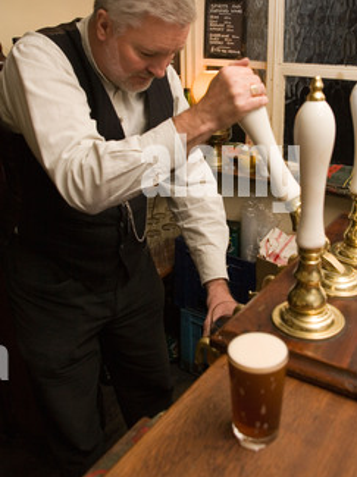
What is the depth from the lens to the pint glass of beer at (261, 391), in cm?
71.9
